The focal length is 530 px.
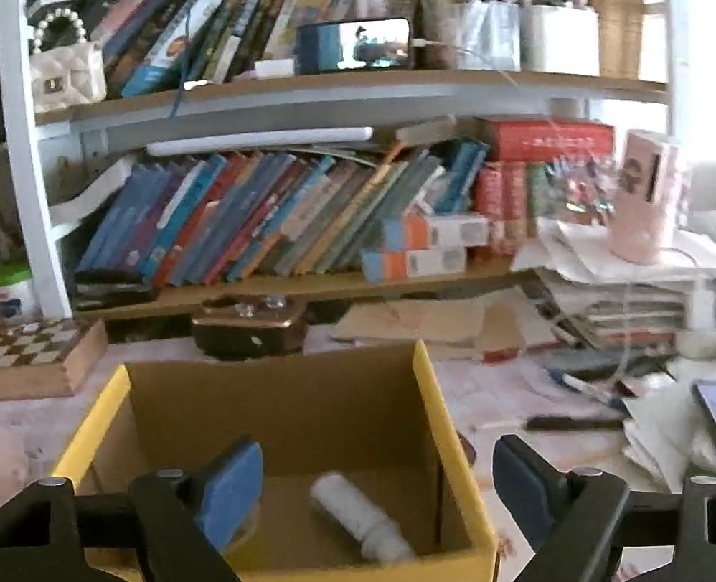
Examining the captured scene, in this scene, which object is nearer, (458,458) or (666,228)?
(458,458)

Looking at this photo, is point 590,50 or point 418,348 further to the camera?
point 590,50

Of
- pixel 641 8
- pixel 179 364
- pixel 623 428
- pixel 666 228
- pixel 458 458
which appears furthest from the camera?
pixel 641 8

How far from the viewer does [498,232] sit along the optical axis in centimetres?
78.3

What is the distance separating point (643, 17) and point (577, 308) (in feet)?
1.66

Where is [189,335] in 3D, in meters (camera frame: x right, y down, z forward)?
(-0.248, 0.064, 0.762)

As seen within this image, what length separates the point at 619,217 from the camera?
0.63m

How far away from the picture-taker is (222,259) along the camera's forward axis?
0.78 meters

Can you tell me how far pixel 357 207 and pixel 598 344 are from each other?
386 millimetres

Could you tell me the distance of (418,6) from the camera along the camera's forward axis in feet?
2.23

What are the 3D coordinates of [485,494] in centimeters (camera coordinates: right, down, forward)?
(10.1, 16.1, 39.6)

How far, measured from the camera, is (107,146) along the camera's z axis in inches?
35.04

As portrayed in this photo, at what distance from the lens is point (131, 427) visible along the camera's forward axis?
1.281 ft

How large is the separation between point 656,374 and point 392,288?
376 mm

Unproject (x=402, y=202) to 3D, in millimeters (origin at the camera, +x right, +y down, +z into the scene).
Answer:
(65, -131, 783)

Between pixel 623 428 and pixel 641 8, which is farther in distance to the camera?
pixel 641 8

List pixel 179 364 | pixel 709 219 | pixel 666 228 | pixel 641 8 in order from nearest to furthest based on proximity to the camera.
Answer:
pixel 179 364 → pixel 666 228 → pixel 641 8 → pixel 709 219

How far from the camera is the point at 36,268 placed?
66.2cm

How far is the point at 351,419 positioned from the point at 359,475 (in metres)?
0.05

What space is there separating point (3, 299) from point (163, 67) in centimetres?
43.9

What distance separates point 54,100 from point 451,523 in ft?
2.26

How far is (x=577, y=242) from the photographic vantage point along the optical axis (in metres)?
0.68

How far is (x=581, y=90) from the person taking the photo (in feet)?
2.23
